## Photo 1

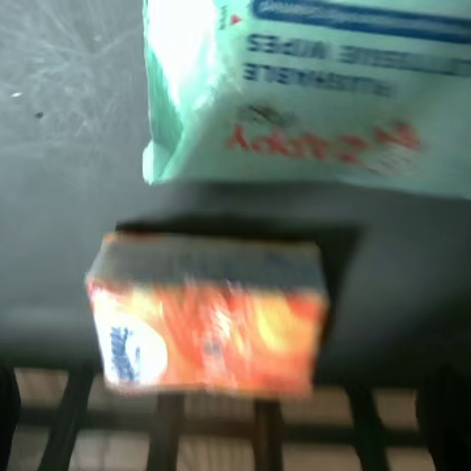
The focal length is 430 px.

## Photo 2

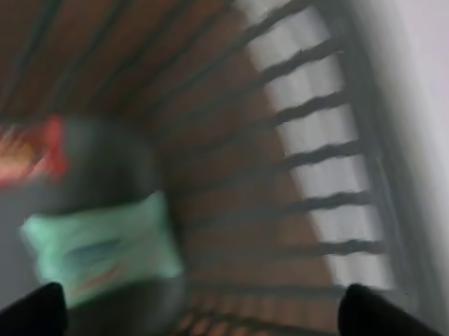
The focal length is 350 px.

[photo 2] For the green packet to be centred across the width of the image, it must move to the right.
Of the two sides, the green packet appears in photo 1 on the right.
